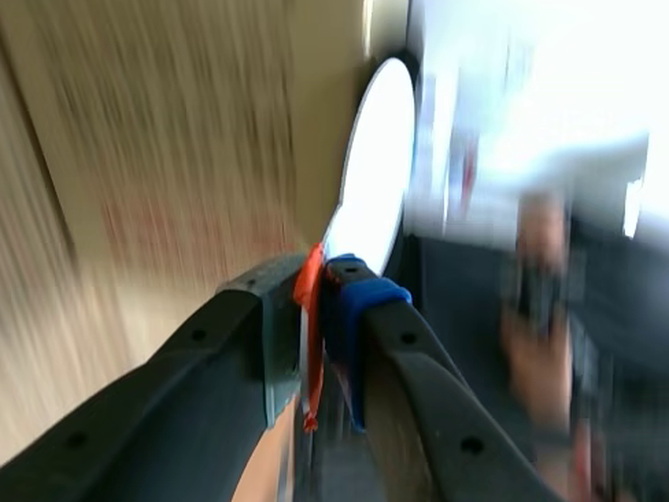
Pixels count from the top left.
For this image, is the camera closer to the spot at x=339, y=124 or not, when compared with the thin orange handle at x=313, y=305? No
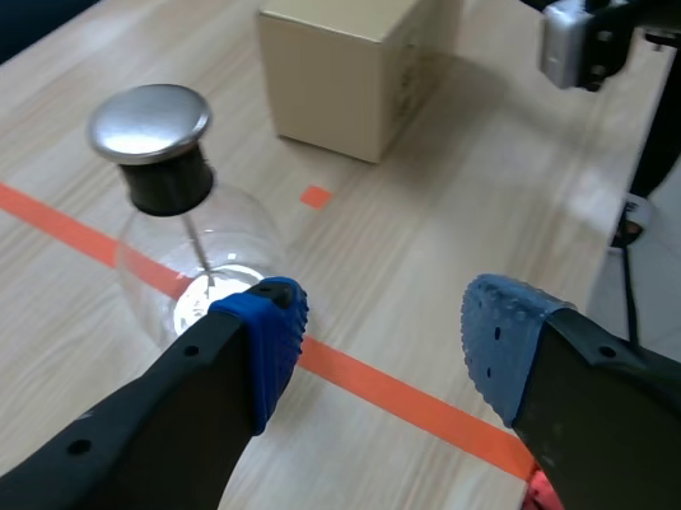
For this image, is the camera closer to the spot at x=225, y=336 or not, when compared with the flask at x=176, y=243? Yes
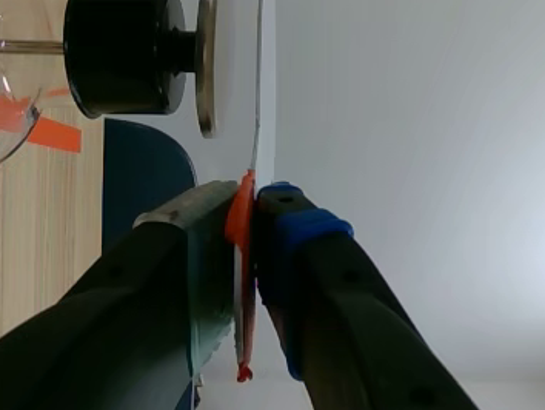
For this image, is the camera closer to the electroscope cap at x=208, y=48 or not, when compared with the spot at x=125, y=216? Yes
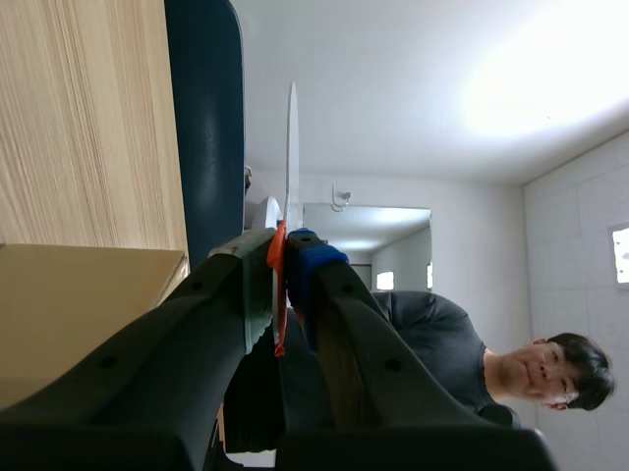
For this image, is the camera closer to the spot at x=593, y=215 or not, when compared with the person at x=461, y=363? No
